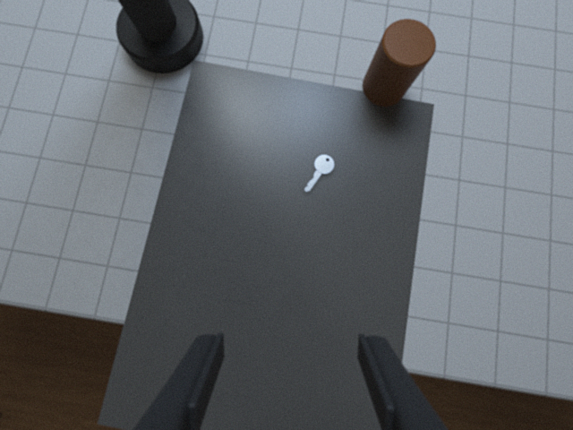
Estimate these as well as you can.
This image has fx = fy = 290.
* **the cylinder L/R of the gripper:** right
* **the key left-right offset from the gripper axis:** 3.2 centimetres right
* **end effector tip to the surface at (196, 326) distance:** 23.2 centimetres
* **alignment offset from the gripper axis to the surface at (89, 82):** 22.5 centimetres left; 13.7 centimetres up
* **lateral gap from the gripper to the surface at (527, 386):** 23.1 centimetres right
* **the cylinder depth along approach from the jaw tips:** 20.2 centimetres
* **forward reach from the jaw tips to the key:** 23.6 centimetres
